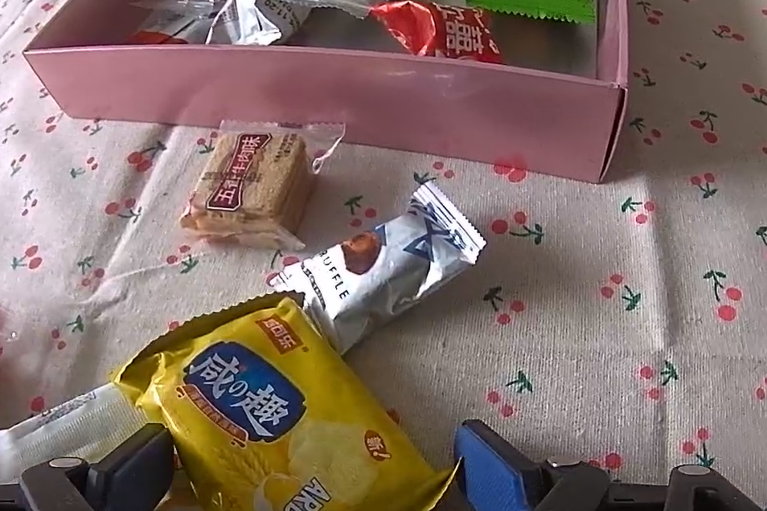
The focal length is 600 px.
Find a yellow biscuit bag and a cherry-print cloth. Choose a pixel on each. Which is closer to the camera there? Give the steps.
Yellow biscuit bag: pixel (301, 472), depth ≈ 12.8 cm
Cherry-print cloth: pixel (744, 304), depth ≈ 15.7 cm
Compare the depths: 12.8 < 15.7
Answer: yellow biscuit bag
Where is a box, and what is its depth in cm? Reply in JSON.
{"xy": [538, 120], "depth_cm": 18.2}
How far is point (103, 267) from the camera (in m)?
0.22
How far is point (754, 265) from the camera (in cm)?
16.3
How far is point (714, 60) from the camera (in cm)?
21.4
